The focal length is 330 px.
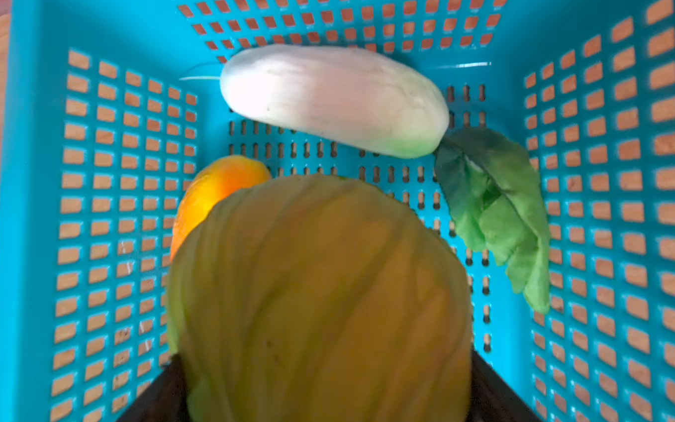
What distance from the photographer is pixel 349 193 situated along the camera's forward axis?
0.086 m

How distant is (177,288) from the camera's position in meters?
0.086

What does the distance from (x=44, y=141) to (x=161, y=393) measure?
125 mm

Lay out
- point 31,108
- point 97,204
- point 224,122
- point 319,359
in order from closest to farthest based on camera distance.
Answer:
1. point 319,359
2. point 31,108
3. point 97,204
4. point 224,122

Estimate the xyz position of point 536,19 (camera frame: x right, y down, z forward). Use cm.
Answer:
(9.8, -8.9, 16.0)

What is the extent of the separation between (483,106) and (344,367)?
17.9 centimetres

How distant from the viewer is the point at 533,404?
192 mm

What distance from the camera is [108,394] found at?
17.3cm

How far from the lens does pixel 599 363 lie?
0.147m

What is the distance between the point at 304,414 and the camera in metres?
0.070

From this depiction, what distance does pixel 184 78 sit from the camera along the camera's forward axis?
0.654 feet

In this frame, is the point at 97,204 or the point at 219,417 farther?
the point at 97,204

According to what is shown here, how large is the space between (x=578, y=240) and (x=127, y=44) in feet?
0.786

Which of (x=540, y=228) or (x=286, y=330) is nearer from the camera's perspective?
(x=286, y=330)

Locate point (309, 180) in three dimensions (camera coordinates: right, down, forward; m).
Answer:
(-0.008, -0.008, 0.090)

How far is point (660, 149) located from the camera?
0.374ft

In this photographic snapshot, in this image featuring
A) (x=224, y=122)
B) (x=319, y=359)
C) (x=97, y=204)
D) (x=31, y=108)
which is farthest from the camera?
(x=224, y=122)

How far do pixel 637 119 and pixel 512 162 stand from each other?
0.051 m

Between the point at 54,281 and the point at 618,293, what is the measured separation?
231mm

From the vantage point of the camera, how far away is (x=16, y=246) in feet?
0.442

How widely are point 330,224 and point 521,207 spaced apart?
4.80 inches

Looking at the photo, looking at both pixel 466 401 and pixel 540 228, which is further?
pixel 540 228

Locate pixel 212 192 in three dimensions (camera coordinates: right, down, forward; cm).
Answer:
(-7.0, -1.0, 18.4)
